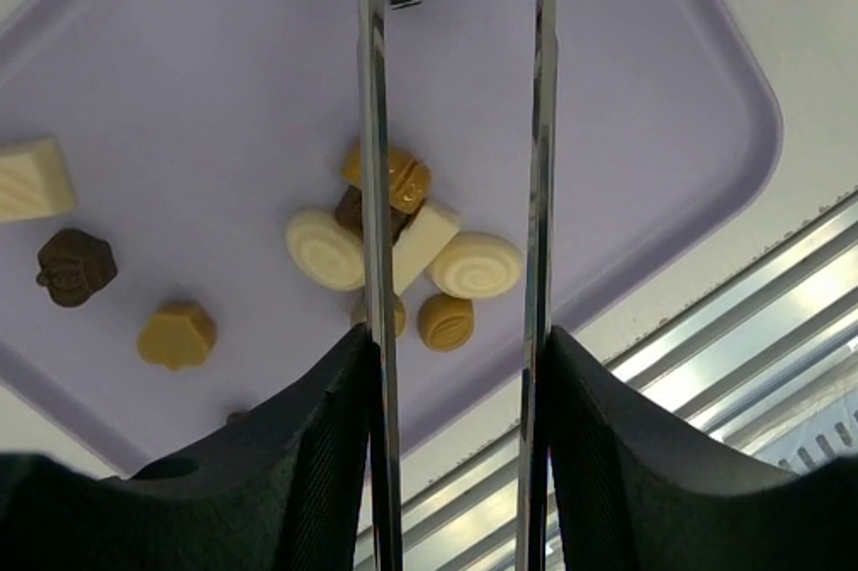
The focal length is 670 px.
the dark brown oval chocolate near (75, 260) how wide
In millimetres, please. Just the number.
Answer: 26
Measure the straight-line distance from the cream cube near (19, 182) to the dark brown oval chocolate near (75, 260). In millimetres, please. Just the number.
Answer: 32
